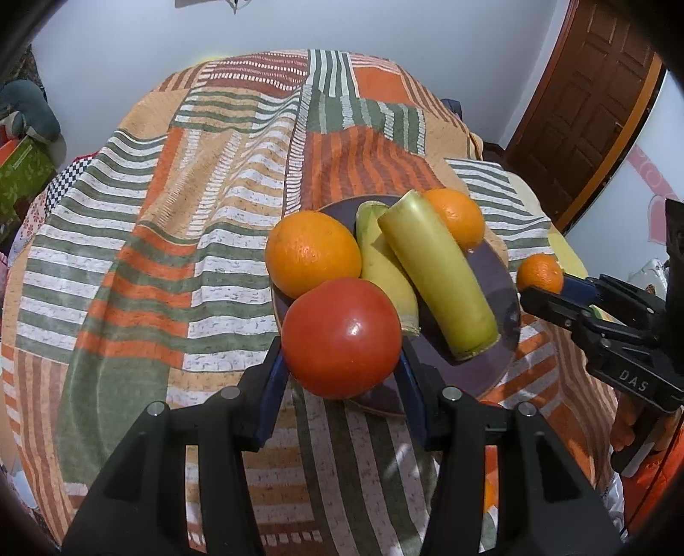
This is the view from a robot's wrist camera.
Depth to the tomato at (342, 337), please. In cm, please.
8.7 cm or so.
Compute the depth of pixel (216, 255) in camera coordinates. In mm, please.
The depth is 182 mm.
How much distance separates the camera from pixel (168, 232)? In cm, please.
About 19.3 cm.
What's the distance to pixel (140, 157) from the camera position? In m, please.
Its depth is about 0.228 m.
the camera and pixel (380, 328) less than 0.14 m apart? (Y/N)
Y
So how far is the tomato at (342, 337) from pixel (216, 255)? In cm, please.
Just about 14.0 cm.
